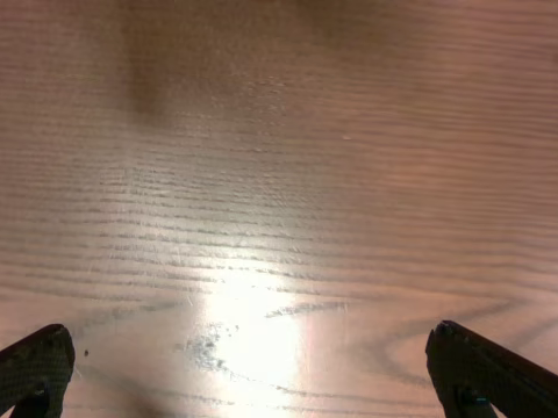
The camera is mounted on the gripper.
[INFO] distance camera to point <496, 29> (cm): 19.5
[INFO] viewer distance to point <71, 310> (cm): 20.4
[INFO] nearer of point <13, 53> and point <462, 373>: point <462, 373>
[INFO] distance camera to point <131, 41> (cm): 16.8
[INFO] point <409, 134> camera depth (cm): 20.5
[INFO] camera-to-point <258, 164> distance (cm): 19.6
